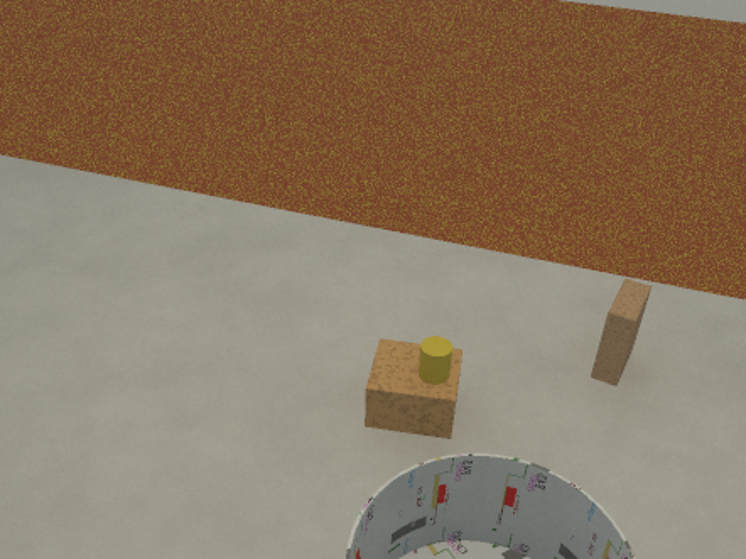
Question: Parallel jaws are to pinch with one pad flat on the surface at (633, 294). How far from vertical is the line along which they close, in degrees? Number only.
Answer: 0

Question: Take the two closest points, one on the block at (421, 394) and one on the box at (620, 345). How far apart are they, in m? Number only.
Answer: 0.106

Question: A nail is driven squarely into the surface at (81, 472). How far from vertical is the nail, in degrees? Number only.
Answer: 0

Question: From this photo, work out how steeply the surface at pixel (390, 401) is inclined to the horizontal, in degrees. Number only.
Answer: 89

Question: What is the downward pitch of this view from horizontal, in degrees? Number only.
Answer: 34

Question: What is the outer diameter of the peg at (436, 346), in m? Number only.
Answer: 0.022

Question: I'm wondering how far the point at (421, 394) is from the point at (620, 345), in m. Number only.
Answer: 0.161

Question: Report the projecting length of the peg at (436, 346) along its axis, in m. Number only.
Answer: 0.025

